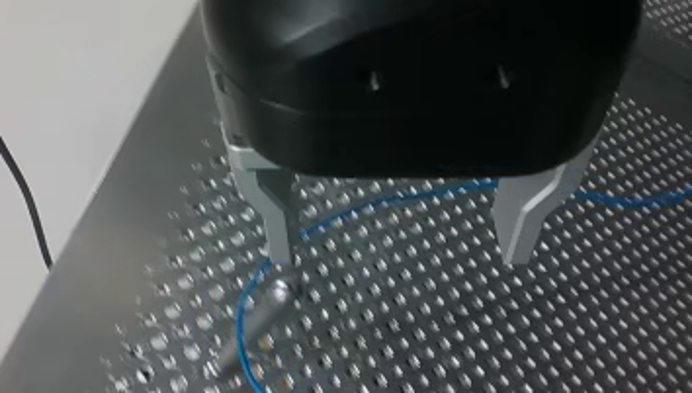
Q1. Is point column 88, row 388 farther from the camera than point column 290, row 315, or is it the other way around? Answer in a sentence.
A1. Point column 290, row 315 is the farther one.

Q2. Is point column 208, row 276 farther from the camera than point column 685, row 159, or is it the other way around? Answer in a sentence.
A2. Point column 685, row 159 is the farther one.

Q3. Is the worktop near column 538, row 366 farther from the camera than point column 663, row 212, or is it the other way around? Answer in a sentence.
A3. Point column 663, row 212 is the farther one.

Q4. Is point column 608, row 223 farther from the camera than point column 386, row 202, or is it the other way around? Answer in a sentence.
A4. Point column 608, row 223 is the farther one.

